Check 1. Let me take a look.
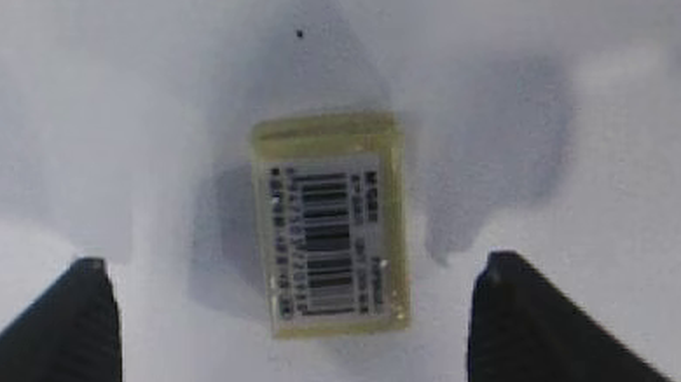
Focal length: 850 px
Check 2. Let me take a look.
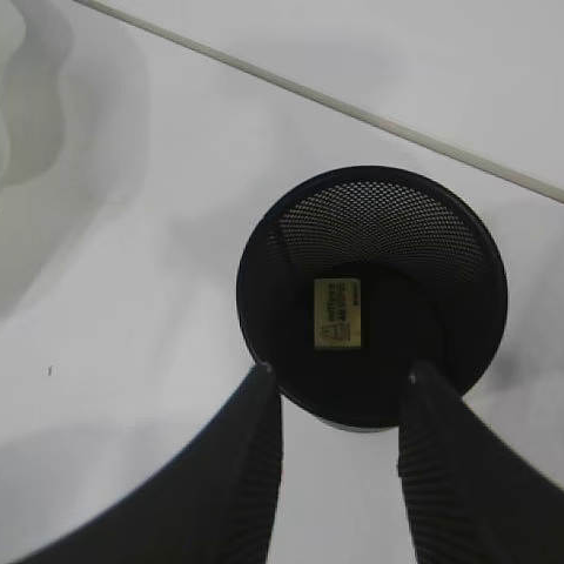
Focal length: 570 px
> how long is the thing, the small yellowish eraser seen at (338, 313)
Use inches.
1.3 inches
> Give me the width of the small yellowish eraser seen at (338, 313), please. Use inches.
0.8 inches
